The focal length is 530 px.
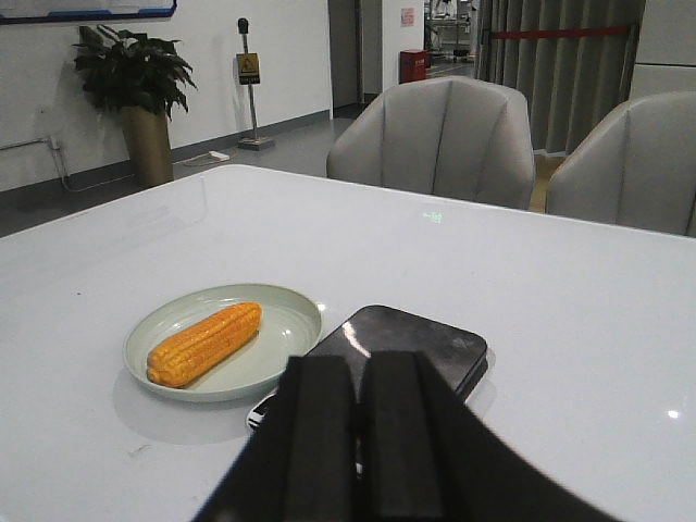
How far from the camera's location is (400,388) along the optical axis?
106 millimetres

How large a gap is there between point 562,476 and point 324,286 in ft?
1.180

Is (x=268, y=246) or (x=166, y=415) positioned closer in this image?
(x=166, y=415)

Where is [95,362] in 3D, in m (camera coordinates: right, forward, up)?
(-0.255, 0.550, -0.117)

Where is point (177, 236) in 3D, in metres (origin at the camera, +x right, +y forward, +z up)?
(-0.266, 0.853, 0.019)

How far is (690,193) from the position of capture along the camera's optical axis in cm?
101.8

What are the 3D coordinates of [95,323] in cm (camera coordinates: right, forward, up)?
(-28.7, 62.0, -8.6)

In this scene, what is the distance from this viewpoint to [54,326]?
618mm

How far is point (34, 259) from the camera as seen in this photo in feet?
2.602

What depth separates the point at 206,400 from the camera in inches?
18.35

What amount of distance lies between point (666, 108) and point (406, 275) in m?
0.690

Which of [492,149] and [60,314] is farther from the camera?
[492,149]

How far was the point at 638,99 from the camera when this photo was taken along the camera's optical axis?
3.484 ft

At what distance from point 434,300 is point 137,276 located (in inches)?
15.69

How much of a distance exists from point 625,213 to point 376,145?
0.557 metres

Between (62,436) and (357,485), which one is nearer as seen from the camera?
(357,485)

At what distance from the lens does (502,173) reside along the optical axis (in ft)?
3.660

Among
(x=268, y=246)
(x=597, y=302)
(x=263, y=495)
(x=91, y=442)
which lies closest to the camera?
(x=263, y=495)

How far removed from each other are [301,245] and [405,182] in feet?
1.853

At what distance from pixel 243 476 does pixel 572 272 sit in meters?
0.684

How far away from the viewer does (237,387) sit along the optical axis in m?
0.459

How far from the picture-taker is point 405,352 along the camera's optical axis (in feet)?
0.375

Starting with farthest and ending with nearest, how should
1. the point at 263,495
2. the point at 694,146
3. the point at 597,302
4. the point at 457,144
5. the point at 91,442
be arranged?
the point at 457,144 > the point at 694,146 > the point at 597,302 > the point at 91,442 > the point at 263,495
